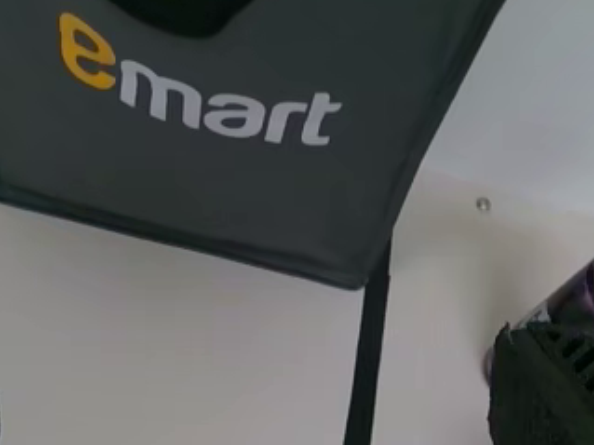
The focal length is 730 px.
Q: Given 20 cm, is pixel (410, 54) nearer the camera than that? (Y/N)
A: N.
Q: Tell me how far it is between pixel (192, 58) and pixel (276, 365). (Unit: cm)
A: ~24.9 cm.
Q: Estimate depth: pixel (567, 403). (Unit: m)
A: ~0.090 m.
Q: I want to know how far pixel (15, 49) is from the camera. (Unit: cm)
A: ~39.7 cm.
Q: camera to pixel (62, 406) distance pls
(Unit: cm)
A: ~47.5 cm.
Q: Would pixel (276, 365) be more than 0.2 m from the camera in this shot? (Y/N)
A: Y.
